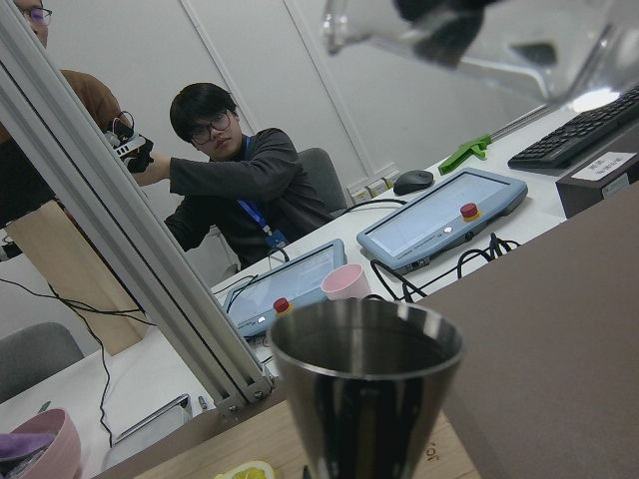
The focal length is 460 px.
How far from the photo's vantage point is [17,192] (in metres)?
1.004

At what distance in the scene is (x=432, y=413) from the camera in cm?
19.6

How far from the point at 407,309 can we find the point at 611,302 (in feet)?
0.873

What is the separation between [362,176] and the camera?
2.460 m

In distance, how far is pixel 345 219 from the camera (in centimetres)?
119.4

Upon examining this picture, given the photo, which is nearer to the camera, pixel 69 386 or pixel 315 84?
pixel 69 386

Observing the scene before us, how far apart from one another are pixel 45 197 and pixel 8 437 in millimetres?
518

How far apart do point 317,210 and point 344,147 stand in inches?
38.58

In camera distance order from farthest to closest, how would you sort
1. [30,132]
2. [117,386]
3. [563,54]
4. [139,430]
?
[117,386]
[139,430]
[30,132]
[563,54]

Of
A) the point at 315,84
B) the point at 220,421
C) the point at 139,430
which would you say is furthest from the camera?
the point at 315,84

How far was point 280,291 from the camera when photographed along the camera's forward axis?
94.1 cm

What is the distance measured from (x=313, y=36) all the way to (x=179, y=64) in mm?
637

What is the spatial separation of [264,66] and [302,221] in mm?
1094

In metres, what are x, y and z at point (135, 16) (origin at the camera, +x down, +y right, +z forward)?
(-1.002, -0.819, 2.054)

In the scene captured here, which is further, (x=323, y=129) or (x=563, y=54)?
(x=323, y=129)

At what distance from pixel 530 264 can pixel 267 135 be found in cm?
106.8

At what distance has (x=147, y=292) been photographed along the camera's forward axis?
0.475 metres

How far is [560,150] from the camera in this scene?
88.2cm

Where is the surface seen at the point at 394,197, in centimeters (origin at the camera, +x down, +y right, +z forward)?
(-11.2, 18.6, 115.5)

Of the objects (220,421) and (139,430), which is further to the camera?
(139,430)

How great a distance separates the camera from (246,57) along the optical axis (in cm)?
218.1

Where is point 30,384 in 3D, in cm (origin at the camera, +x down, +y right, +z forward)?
(39.6, -80.4, 128.4)

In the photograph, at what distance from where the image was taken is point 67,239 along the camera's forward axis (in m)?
1.078
